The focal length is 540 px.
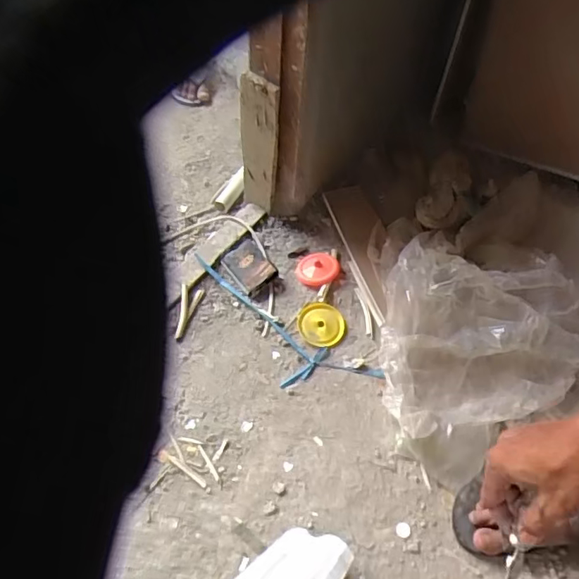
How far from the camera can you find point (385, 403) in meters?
0.832

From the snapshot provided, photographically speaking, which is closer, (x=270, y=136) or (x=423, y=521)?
(x=423, y=521)

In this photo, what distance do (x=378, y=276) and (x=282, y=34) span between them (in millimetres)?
451

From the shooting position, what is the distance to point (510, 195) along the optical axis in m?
1.078

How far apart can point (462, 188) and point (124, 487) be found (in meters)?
0.785

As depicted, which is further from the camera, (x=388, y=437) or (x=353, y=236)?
(x=353, y=236)

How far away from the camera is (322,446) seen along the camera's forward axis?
0.838 m

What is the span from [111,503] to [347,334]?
0.455 meters

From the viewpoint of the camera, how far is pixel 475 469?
0.813m

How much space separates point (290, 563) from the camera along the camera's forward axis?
592 mm

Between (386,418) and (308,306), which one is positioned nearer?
(386,418)

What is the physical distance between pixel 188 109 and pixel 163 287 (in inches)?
22.77

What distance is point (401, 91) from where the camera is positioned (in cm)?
124.1

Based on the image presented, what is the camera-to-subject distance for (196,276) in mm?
982

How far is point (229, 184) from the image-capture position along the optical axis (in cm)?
111.3

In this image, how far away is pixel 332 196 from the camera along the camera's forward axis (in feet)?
3.628

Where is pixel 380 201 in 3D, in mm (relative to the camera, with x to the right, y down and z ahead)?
(188, -182, 1128)

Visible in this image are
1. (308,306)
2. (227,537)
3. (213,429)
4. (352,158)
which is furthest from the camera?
(352,158)

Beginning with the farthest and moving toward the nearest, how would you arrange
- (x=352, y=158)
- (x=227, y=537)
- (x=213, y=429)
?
(x=352, y=158)
(x=213, y=429)
(x=227, y=537)

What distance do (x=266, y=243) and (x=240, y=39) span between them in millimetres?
606

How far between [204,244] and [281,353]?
0.883 feet

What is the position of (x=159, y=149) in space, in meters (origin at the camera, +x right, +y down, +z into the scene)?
(-0.287, -0.309, 1.198)

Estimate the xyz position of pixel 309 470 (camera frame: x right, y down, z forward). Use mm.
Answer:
(30, 271, 815)
